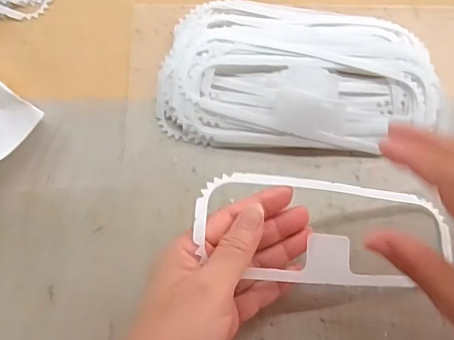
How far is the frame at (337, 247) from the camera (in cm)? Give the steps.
Edges: (193, 222), (452, 241)
Real span ≈ 17.1 cm
Span in pixels = √((452 - 193)² + (241 - 222)²) = 260 px
Focal length ≈ 450 px
Depth = focal length · real span / span in pixels = 450 · 17.1 / 260 = 29.6 cm
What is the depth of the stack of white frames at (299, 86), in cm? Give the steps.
Edges: (159, 71), (440, 83)
Real span ≈ 22.7 cm
Span in pixels = √((440 - 159)² + (83 - 71)²) = 281 px
Depth = focal length · real span / span in pixels = 450 · 22.7 / 281 = 36.4 cm
